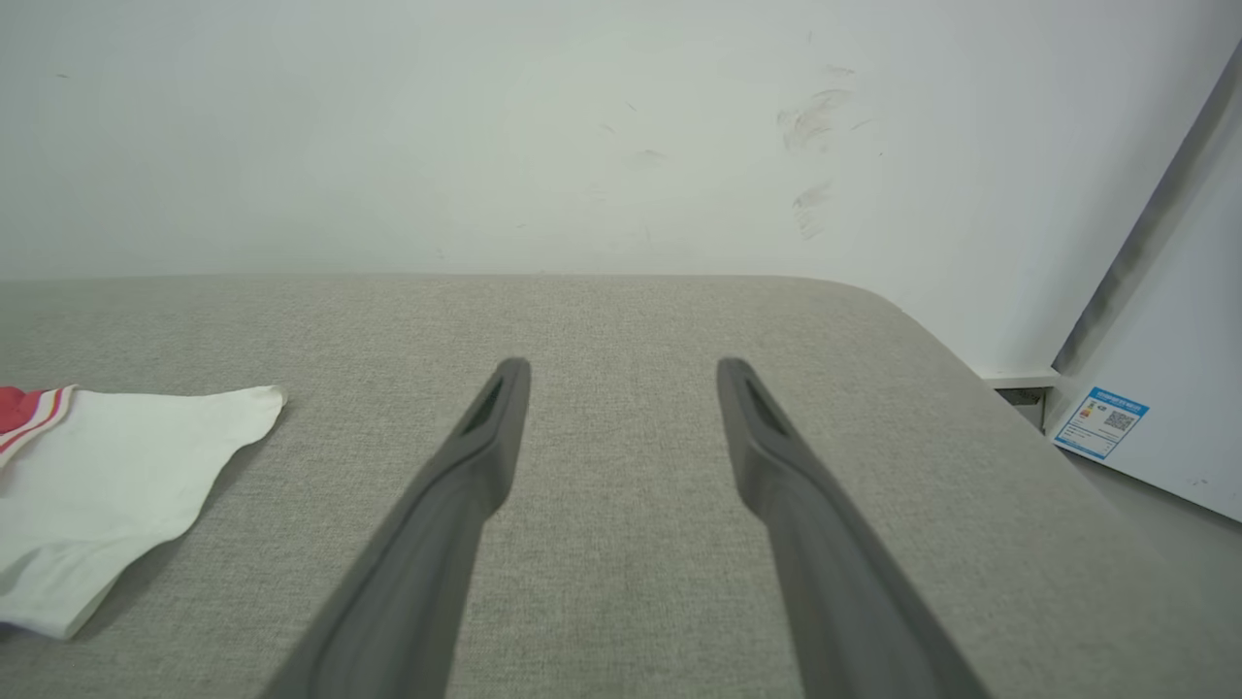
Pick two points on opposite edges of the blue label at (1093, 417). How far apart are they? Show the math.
Actual span ~ 8.0 cm
Edges: (1079, 405), (1120, 440)
Span in pixels = sqrt((1120 - 1079)**2 + (440 - 405)**2) = 54 px
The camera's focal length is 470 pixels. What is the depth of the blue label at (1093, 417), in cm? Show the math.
Distance = focal length * actual span / span in pixels = 470 * 8.0 / 54 = 69.6 cm
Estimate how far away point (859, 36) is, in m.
0.513
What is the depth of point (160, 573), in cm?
17.6
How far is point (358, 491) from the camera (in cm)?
21.2
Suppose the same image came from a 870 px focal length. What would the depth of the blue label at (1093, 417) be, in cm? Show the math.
Distance = focal length * actual span / span in pixels = 870 * 8.0 / 54 = 128.9 cm
